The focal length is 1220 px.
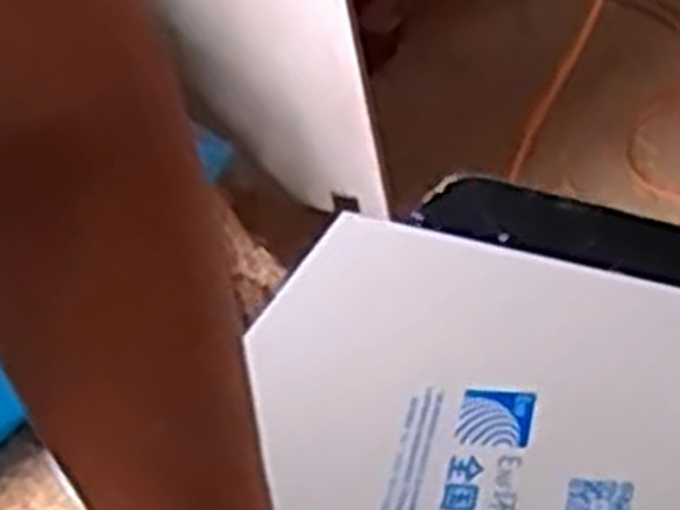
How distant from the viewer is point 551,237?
786 millimetres

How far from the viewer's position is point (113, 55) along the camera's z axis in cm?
43.4

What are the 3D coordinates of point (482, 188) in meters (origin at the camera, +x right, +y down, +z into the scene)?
(0.097, -0.046, 0.844)

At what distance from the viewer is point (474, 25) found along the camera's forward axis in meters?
2.309

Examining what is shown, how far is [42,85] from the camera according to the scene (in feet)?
1.414

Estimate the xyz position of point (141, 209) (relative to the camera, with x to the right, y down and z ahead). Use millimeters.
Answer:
(-65, -14, 457)

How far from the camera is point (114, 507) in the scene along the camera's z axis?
0.490 meters

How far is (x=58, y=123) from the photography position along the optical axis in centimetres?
43.8

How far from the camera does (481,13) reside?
2.327 meters

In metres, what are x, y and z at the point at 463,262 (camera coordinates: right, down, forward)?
(0.078, 0.004, 0.786)

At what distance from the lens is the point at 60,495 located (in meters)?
1.621

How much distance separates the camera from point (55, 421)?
0.483m
